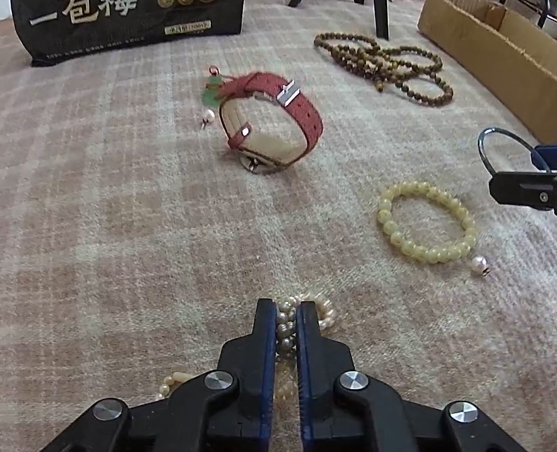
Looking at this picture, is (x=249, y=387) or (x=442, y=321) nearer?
(x=249, y=387)

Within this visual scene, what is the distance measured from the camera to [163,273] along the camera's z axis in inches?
6.43

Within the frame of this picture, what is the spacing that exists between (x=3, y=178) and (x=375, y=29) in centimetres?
41.6

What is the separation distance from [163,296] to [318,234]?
3.28 inches

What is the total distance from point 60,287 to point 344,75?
0.268 meters

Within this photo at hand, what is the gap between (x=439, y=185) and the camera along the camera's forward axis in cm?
21.4

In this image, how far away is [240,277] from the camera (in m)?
0.166

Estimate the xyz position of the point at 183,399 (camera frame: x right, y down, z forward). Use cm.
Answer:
(-2.1, 3.9, 7.1)

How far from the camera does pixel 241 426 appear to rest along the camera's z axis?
0.222 feet

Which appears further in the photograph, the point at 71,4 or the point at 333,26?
the point at 333,26

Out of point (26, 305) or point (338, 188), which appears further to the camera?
point (338, 188)

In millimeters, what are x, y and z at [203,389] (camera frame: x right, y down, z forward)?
(-17, 38, 75)

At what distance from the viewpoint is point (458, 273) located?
0.575ft

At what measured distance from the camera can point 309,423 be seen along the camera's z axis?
69mm

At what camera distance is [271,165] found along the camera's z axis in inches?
8.32

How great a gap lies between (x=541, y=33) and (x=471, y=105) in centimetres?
24.7

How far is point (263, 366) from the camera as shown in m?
0.085

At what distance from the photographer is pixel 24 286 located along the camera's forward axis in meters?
0.148

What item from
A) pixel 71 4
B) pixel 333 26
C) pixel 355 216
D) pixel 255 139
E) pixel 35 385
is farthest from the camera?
pixel 333 26

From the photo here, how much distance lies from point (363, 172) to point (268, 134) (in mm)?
67

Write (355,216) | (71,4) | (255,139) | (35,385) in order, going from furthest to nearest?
(71,4) > (255,139) > (355,216) > (35,385)

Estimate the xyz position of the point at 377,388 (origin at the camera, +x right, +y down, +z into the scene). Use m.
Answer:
(0.023, 0.038, 0.074)

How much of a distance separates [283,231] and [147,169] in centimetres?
9.1
